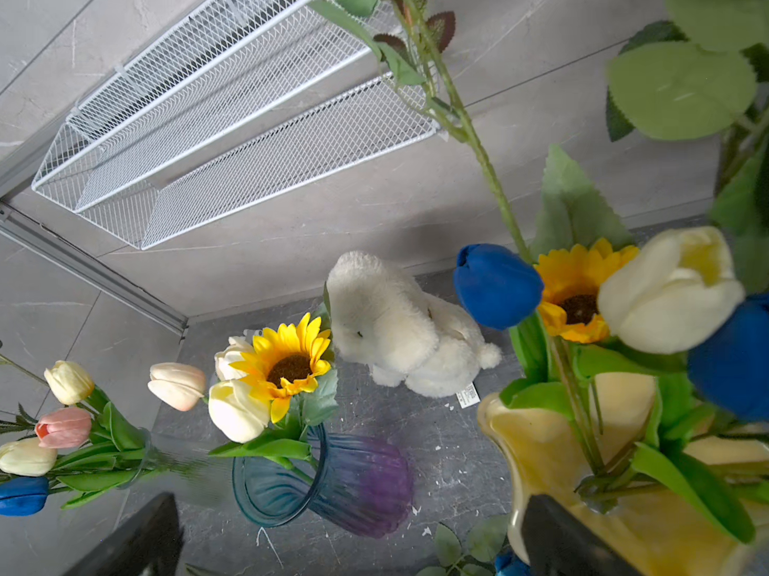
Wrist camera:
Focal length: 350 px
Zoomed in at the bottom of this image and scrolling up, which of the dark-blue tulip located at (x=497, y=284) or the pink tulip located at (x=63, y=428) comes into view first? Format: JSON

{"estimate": "the pink tulip"}

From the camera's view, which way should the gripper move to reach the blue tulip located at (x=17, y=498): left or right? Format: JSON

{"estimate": "left"}

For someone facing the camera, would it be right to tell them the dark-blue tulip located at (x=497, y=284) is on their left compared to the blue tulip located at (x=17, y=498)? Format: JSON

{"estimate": "yes"}

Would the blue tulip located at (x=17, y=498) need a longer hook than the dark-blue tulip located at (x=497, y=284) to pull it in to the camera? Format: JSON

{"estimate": "yes"}

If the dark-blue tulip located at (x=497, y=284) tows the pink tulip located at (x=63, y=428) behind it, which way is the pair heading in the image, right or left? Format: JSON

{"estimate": "right"}

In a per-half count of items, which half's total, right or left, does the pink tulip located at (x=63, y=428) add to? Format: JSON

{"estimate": "left"}

